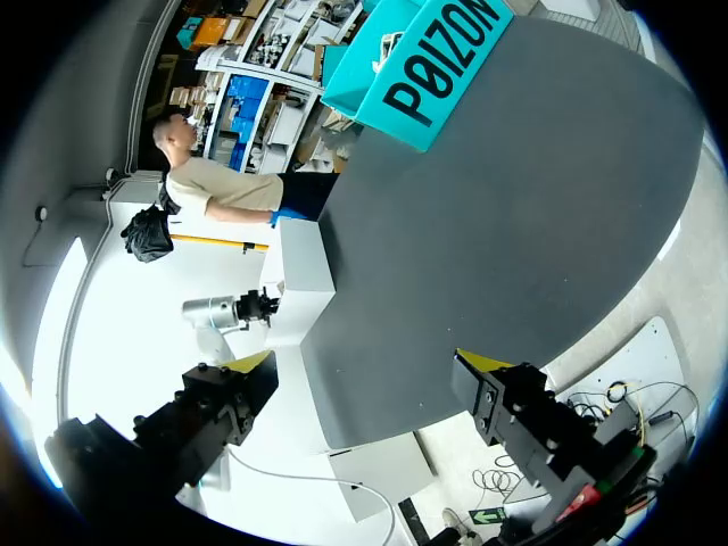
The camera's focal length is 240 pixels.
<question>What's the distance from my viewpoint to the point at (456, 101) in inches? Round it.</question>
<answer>13</answer>
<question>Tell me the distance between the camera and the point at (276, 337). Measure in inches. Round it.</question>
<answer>30</answer>
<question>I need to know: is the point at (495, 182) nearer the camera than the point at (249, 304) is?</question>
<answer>yep</answer>
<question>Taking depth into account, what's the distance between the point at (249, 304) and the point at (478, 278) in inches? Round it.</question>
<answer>24</answer>
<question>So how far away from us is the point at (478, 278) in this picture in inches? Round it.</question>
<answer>12</answer>
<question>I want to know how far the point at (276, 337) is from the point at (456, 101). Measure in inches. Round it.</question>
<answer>33</answer>
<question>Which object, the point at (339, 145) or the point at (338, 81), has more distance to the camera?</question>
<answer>point at (339, 145)</answer>
